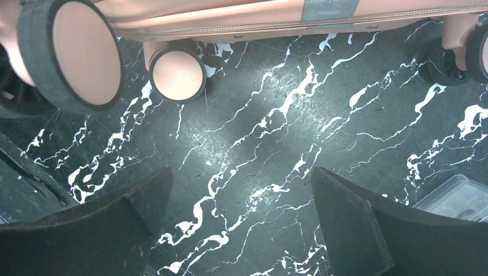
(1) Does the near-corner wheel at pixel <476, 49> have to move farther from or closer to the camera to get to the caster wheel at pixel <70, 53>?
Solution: closer
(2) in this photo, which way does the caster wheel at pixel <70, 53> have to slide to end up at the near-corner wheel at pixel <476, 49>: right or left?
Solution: right
